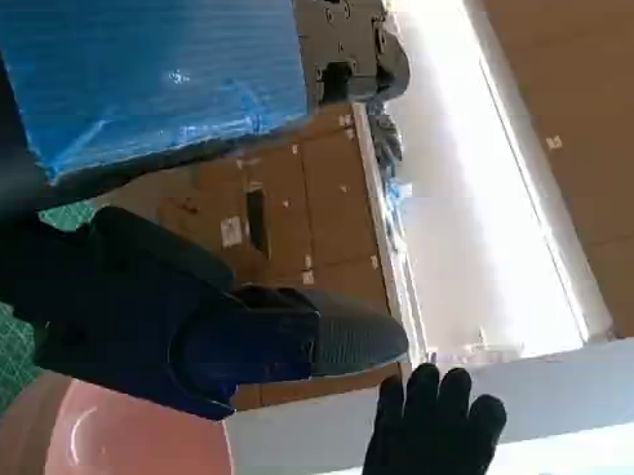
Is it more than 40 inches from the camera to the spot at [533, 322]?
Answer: yes
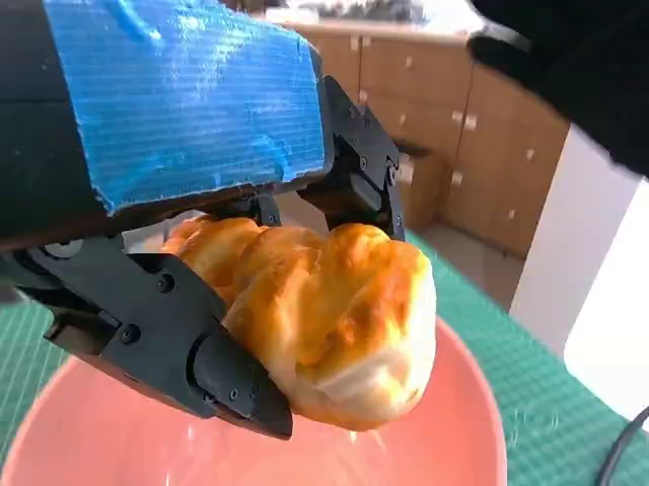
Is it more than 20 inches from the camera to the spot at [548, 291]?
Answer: yes
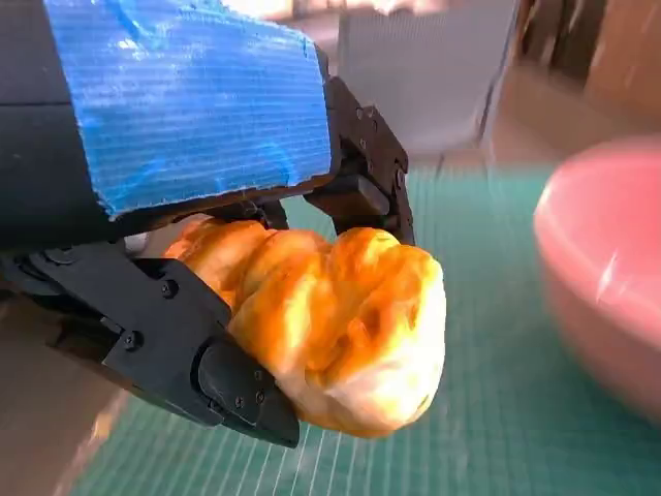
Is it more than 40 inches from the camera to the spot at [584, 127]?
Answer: yes
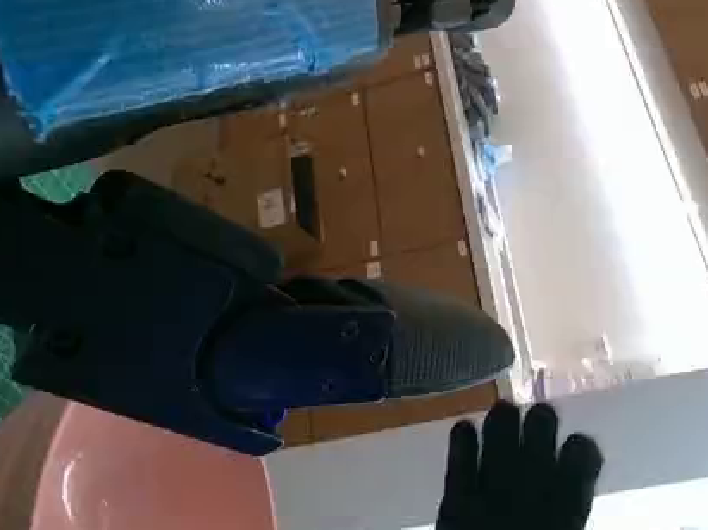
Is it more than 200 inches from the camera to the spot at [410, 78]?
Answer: no
